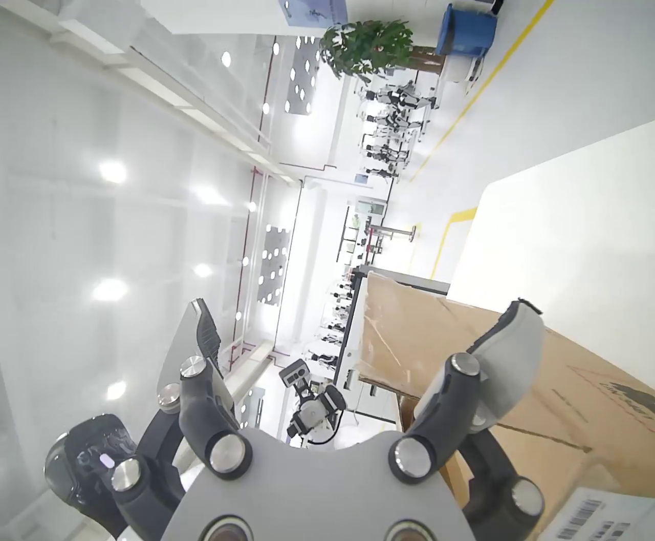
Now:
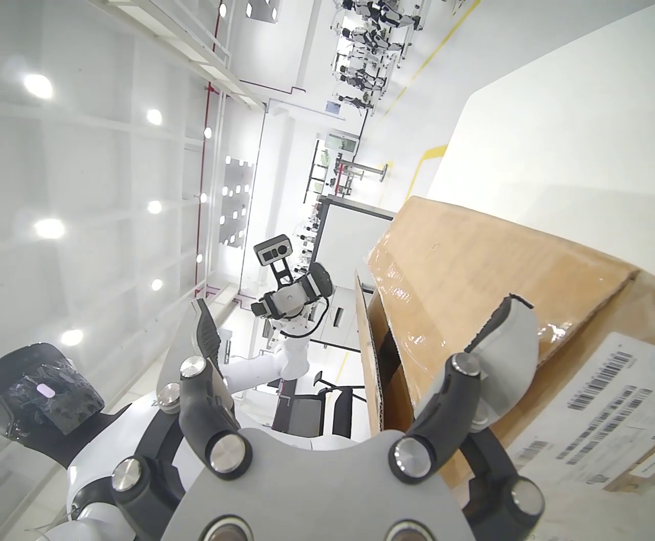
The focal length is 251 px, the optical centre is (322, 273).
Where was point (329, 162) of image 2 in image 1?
[360, 224]
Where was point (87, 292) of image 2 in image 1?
[134, 351]
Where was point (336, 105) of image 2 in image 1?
[364, 176]
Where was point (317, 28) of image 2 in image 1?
[344, 117]
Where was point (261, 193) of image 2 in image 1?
[297, 256]
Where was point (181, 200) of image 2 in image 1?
[225, 264]
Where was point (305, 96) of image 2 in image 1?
[336, 171]
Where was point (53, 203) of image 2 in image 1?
[116, 270]
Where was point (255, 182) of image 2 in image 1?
[291, 245]
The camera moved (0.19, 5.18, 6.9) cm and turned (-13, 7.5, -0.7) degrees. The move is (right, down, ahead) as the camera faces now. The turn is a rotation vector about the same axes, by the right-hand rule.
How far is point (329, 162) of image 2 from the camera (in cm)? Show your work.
Match in image 1: (360, 224)
Lens distortion: small
Corrected for the turn = (360, 224) rotated by (13, -7.5, 0.7) degrees = (329, 162)
Parallax in x = 329 - 329 = 0 px, too small to triangulate
Estimated depth ≈ 509.7 cm
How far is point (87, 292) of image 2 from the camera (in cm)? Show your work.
Match in image 1: (134, 351)
Lens distortion: too large to triangulate
Estimated depth ≈ 320.4 cm
